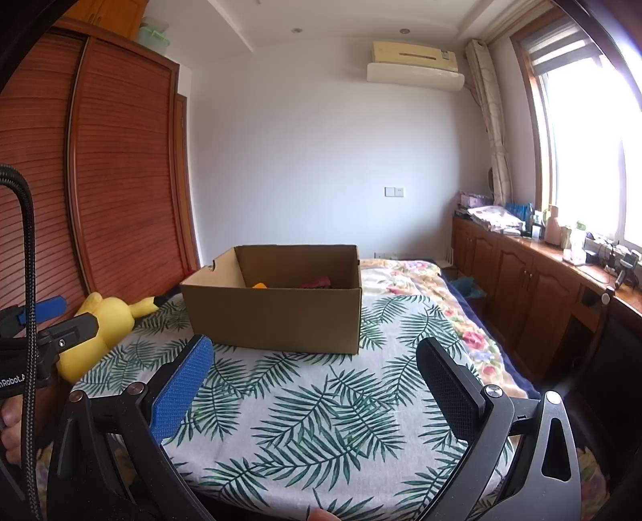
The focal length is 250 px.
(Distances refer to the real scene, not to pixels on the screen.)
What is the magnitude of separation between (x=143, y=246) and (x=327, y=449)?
3.847 ft

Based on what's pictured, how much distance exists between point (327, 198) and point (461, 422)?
2149mm

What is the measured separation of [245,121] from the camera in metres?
1.924

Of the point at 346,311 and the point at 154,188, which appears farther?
the point at 154,188

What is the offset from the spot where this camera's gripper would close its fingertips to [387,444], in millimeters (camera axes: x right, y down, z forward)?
(83, 168, 90)

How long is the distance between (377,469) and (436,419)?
0.103 m

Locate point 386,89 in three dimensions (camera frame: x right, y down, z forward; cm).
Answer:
(64.0, -156.0, 170.9)

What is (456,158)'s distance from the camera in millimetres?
1839

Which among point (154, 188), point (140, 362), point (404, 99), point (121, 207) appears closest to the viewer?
point (140, 362)

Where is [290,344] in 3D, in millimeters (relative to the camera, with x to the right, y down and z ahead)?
(-39, 129, 390)

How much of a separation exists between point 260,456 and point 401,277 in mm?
1209

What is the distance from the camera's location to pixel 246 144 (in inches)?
78.83

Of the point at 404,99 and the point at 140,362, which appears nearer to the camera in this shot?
the point at 140,362

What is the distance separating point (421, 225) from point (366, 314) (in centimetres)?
187.9

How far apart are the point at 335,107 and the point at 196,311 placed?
2.073m

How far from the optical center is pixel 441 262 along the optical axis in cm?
211.5

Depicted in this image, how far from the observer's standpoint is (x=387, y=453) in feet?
0.677

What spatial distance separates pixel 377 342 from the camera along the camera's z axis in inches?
16.10

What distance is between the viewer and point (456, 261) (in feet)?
6.579

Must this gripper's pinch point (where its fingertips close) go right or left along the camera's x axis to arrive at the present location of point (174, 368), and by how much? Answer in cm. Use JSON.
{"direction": "left", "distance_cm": 5.3}

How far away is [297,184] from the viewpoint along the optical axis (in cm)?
209.1

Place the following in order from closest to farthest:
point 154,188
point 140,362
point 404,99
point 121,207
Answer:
1. point 140,362
2. point 121,207
3. point 154,188
4. point 404,99

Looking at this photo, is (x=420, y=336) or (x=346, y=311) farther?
(x=420, y=336)

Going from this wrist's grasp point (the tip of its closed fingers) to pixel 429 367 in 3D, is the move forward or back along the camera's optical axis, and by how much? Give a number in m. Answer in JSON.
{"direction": "back", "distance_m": 0.040}

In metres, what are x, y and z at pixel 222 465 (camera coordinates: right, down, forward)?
(-0.101, 0.221, 0.193)

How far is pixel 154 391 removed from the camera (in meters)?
0.062

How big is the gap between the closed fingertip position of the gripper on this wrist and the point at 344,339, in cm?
26.1
